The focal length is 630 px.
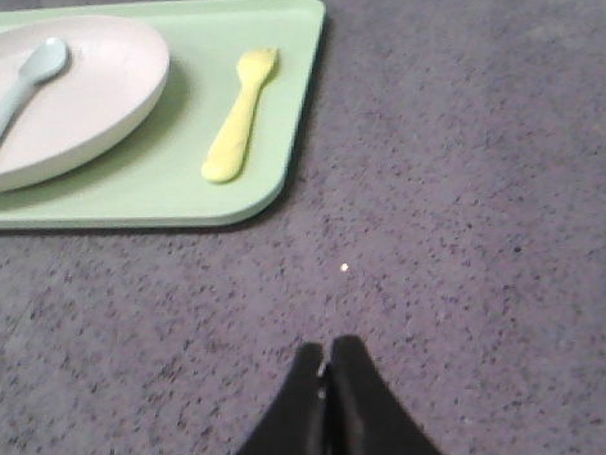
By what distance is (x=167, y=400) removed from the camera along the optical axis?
26.5 centimetres

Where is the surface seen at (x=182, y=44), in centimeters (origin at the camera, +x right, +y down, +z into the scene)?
(-9.5, -14.5, 50.5)

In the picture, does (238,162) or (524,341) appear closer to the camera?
(524,341)

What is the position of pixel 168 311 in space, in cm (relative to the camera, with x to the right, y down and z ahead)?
(-6.3, 3.9, 30.1)

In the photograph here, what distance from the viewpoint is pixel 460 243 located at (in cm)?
30.6

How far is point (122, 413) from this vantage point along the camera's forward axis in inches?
10.41

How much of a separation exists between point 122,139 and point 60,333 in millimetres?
139

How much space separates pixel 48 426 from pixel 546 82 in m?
0.339

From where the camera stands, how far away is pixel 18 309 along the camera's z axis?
0.317 m

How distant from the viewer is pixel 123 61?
0.478m

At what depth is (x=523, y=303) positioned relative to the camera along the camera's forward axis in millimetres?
274

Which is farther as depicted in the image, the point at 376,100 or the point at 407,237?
the point at 376,100

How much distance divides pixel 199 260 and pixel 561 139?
21.2 centimetres

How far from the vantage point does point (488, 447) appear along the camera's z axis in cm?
23.0

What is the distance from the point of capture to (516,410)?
239 mm

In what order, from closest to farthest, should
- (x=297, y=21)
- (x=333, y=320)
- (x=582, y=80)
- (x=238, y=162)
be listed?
(x=333, y=320) < (x=238, y=162) < (x=582, y=80) < (x=297, y=21)

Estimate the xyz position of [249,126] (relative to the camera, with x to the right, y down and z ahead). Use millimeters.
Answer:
(-33, -64, 398)

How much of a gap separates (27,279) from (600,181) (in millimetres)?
299

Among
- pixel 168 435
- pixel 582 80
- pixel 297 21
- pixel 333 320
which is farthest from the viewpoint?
pixel 297 21

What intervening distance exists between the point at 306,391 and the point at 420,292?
0.202 meters

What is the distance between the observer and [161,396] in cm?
26.8

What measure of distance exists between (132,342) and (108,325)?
0.060 feet

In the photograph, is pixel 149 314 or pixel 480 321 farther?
pixel 149 314
